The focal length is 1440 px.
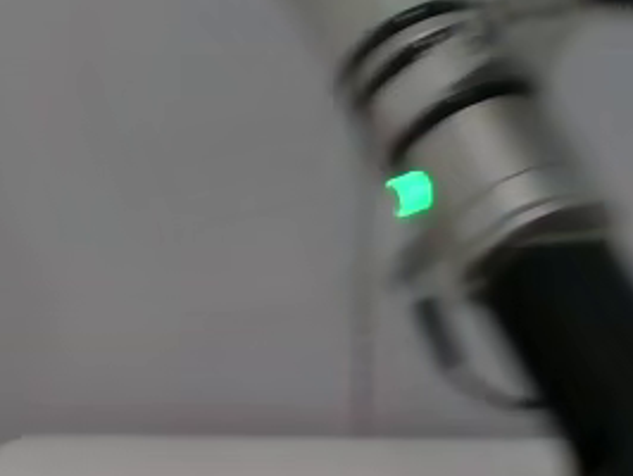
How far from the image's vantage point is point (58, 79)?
2.301 ft

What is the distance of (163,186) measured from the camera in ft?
2.349

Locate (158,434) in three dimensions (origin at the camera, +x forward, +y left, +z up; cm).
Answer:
(74.9, 8.2, -10.2)

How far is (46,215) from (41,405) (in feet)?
0.329

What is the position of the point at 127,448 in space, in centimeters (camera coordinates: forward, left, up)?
(72.6, 9.5, -10.6)

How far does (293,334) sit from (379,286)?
50 millimetres

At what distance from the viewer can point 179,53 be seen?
2.303ft

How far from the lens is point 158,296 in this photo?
0.728m

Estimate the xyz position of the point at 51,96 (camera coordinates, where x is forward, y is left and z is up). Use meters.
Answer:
(0.703, 0.130, 0.069)

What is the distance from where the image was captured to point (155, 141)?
0.711 metres

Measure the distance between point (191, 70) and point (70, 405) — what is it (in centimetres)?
18.5

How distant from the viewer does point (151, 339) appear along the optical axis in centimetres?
73.3

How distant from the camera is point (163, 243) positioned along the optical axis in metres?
0.722

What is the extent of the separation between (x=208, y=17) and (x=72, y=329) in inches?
6.79

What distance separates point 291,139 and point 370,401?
0.145 m

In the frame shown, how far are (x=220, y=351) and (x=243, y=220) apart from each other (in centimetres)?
7.0

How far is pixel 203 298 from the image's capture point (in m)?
0.730

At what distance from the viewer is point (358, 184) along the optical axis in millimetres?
723
